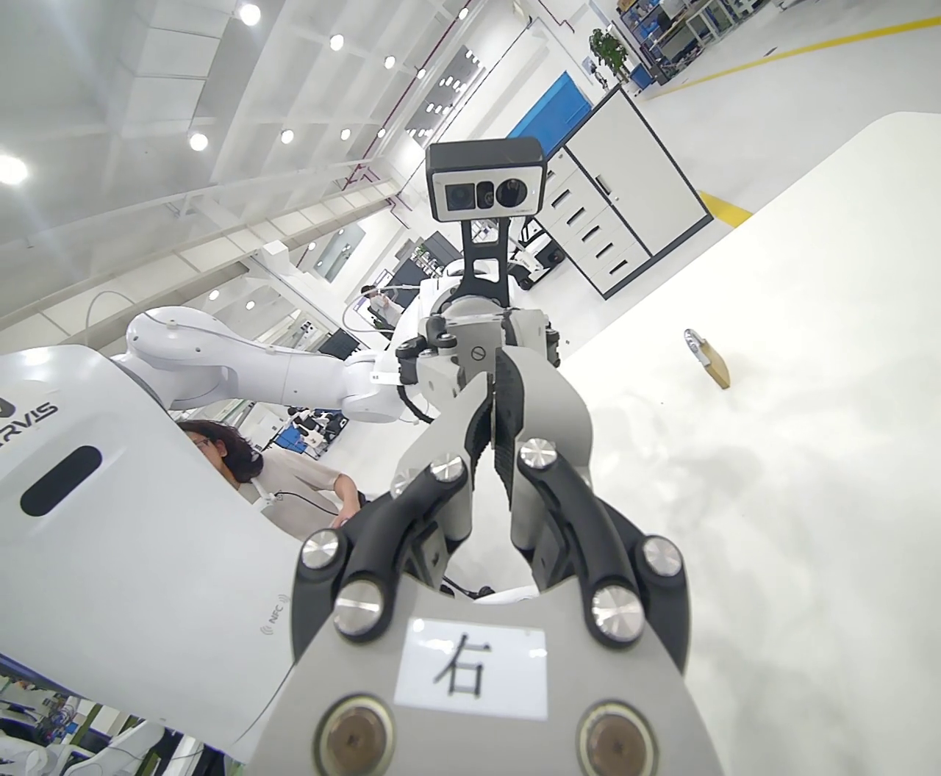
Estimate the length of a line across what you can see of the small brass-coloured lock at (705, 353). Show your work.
True span ≈ 6.8 cm
Edges: (686, 329), (730, 385)
Span in pixels = √((730 - 686)² + (385 - 329)²) = 71 px
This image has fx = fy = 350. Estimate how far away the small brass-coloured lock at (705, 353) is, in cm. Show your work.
Depth = focal length · true span / span in pixels = 350 · 6.8 / 71 = 33.5 cm
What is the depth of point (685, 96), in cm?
419.7
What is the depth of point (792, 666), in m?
0.179
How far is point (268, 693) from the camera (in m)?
0.313
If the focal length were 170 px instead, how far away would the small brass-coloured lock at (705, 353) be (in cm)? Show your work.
Depth = focal length · true span / span in pixels = 170 · 6.8 / 71 = 16.3 cm
